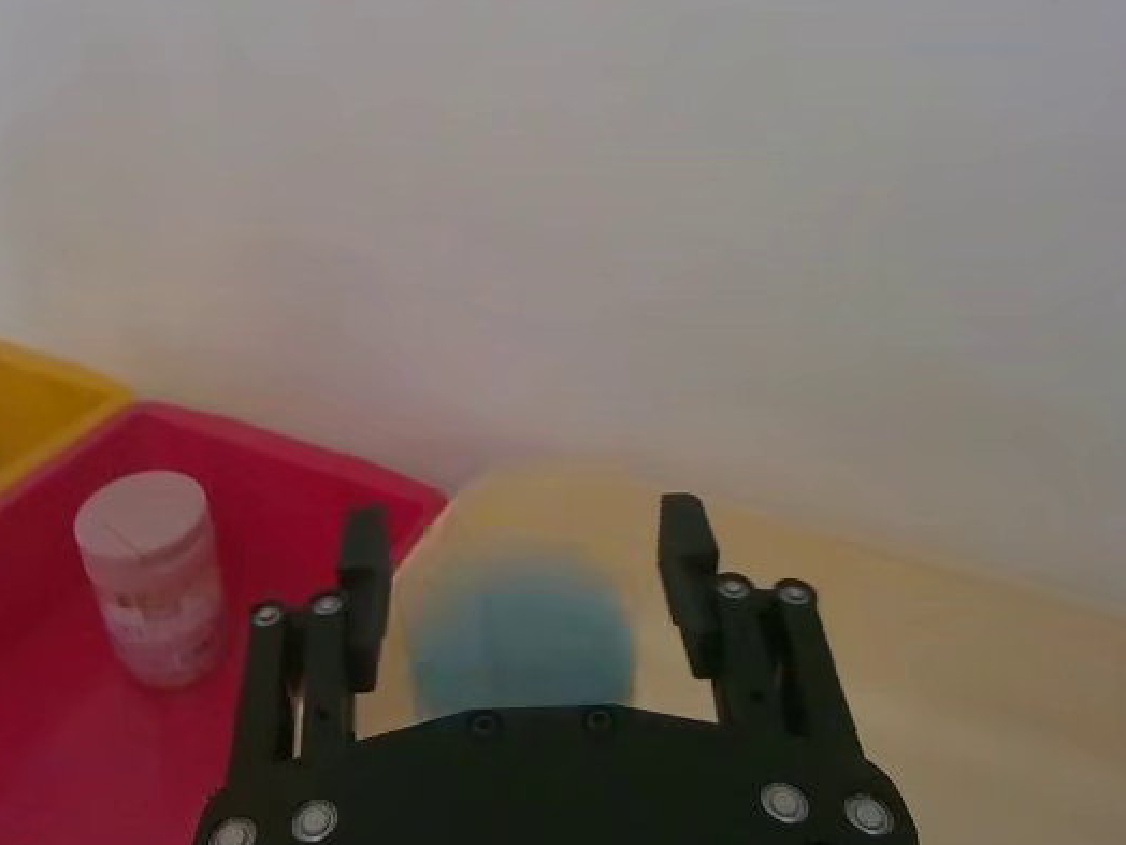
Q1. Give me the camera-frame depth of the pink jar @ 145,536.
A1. 31.5 cm.

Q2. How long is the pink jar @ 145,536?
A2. 8.8 cm.

